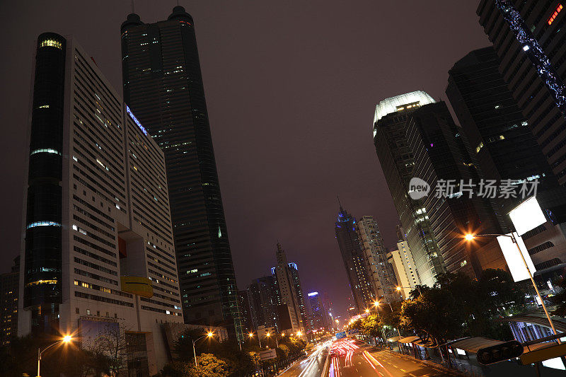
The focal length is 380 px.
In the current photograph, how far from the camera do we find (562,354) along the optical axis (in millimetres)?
13320

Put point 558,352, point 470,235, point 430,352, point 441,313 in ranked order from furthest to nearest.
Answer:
point 430,352, point 441,313, point 470,235, point 558,352

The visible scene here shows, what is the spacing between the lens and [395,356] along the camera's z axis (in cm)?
7281

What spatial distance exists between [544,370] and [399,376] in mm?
16711

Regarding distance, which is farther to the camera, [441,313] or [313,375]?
[313,375]

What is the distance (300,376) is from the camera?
67.3 m

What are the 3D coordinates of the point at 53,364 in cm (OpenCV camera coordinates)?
(-4253, 3263, 7075)

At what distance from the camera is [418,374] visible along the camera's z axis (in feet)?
141

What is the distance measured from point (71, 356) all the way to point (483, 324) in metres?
78.8

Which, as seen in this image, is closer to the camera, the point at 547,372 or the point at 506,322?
the point at 547,372

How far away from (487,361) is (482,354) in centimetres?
34

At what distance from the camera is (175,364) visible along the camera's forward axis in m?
66.5

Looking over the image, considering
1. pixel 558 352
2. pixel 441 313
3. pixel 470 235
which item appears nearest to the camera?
pixel 558 352

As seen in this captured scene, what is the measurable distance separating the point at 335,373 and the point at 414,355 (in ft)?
50.2

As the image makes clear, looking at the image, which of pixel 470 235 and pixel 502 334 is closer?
pixel 470 235

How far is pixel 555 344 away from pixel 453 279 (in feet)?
216

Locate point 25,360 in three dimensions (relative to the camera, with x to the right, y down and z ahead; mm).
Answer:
(-40932, 27288, 60625)

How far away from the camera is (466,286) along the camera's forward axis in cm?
7238

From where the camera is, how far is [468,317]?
6706cm

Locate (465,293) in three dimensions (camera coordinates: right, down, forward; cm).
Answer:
(3392, 1950, 7112)

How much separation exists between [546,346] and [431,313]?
3870 cm

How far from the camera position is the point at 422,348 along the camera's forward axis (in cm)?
6688

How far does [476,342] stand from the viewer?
33.8 m
